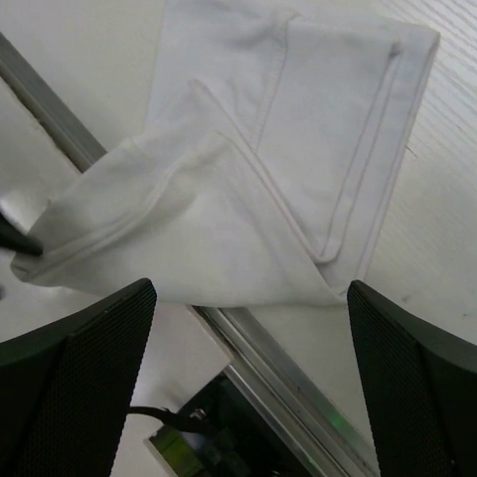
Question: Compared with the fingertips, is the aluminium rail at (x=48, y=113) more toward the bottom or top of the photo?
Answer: The aluminium rail at (x=48, y=113) is closer to the top edge than the fingertips.

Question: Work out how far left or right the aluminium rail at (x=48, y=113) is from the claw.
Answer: 0.190 m left, roughly.

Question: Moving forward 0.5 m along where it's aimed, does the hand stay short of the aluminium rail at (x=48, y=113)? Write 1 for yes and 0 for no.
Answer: 0

